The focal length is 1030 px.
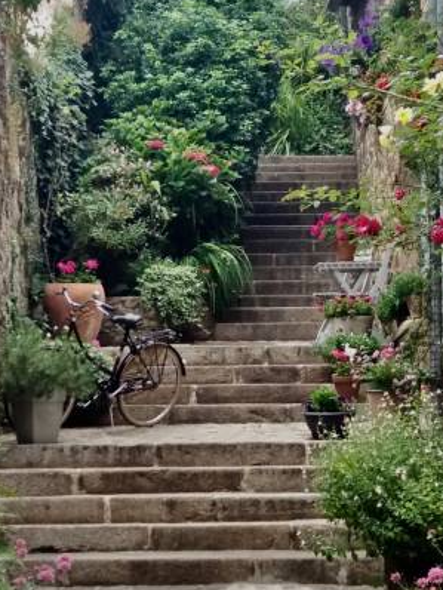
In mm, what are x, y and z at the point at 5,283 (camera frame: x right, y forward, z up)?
(-1693, 8087, 87)

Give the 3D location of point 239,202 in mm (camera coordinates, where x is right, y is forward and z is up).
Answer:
(209, 12192, 1087)

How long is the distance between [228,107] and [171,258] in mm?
2212

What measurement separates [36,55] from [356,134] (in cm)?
747

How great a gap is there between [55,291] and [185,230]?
2.56 meters

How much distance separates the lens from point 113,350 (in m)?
9.19

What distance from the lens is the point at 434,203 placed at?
17.1 feet

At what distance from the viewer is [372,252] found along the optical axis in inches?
377

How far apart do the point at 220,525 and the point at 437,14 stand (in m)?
3.61

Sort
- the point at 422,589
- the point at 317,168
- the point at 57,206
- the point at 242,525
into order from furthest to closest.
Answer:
the point at 317,168
the point at 57,206
the point at 242,525
the point at 422,589

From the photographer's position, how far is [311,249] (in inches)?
487

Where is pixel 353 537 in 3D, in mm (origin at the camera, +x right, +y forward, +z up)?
(711, 5550, -1307)

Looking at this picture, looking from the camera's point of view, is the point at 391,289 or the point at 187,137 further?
the point at 187,137

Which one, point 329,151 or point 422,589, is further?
point 329,151

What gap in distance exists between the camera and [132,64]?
1274 cm

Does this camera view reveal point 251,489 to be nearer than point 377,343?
Yes

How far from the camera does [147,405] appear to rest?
351 inches

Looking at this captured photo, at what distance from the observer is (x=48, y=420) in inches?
294

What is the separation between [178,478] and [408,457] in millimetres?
2458

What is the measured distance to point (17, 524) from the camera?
258 inches

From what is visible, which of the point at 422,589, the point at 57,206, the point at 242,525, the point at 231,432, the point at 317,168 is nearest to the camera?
the point at 422,589

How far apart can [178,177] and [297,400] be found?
3.32 meters

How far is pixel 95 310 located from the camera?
961 centimetres
